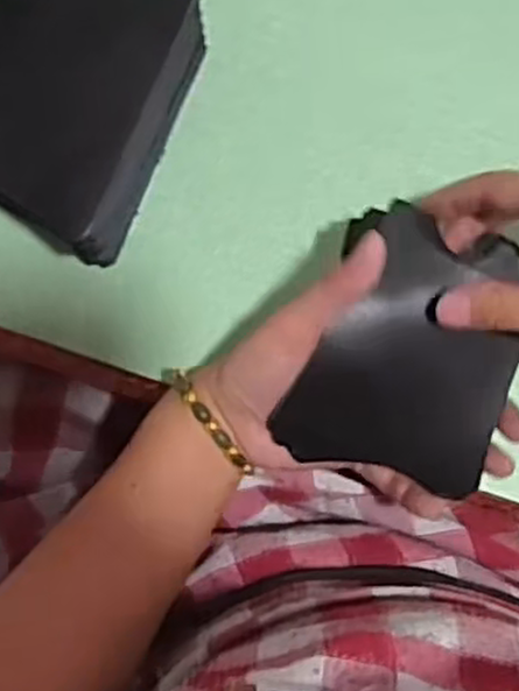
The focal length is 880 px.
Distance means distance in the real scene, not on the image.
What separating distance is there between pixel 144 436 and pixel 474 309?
0.529 feet

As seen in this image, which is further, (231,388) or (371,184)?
(371,184)

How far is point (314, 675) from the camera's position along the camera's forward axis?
0.969 feet

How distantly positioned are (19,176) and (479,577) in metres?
0.297

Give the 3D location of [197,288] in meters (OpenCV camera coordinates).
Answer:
(-0.031, -0.028, 0.462)

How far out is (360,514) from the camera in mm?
462

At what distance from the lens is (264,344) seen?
1.290ft

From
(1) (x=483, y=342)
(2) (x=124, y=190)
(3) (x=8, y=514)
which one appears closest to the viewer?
(1) (x=483, y=342)

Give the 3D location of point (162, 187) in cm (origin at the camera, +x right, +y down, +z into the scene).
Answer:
(-4.9, -8.0, 47.0)

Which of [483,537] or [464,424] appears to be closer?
[464,424]

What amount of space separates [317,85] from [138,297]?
0.145m

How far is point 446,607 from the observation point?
0.368m

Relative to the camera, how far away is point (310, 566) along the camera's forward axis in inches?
17.46

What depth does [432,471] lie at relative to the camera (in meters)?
0.417

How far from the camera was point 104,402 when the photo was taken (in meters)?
0.551

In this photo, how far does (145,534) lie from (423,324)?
0.518 feet

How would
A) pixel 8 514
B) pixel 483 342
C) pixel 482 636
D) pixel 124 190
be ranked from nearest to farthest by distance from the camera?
pixel 482 636
pixel 483 342
pixel 124 190
pixel 8 514

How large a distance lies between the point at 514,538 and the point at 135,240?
0.831 ft

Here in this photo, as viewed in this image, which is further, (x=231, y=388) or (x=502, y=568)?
(x=502, y=568)

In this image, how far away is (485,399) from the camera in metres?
0.407

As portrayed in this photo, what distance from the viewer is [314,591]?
41.3 centimetres

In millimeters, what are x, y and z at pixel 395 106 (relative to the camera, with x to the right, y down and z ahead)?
(73, -124, 477)

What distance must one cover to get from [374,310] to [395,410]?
1.93 inches
